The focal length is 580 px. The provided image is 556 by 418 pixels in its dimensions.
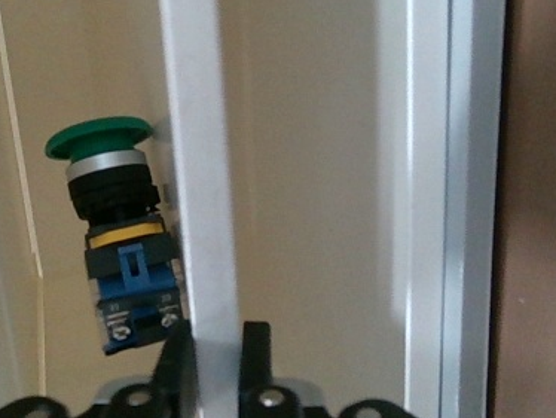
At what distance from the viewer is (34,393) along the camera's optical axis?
292 mm

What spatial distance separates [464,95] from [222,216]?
0.077m

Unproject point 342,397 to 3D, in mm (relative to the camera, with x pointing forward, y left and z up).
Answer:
(244, -26, -77)

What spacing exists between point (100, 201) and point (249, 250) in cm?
14.9

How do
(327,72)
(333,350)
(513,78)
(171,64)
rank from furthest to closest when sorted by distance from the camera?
(333,350) → (327,72) → (513,78) → (171,64)

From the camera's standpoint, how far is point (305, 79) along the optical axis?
0.745ft

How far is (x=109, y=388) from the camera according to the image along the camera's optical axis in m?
0.128

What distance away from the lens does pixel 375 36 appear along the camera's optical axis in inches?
6.82

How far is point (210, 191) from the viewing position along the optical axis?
12.9 centimetres

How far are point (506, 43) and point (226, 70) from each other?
0.595 ft

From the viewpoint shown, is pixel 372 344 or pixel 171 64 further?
pixel 372 344

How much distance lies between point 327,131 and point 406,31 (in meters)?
0.066

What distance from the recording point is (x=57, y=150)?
0.638ft

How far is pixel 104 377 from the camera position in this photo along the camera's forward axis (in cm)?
34.6

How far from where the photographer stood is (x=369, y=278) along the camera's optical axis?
0.204m

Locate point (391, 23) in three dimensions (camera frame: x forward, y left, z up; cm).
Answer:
(16.3, -3.3, 5.4)

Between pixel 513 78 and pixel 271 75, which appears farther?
pixel 271 75

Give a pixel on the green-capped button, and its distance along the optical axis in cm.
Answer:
(113, 226), 18.1 cm
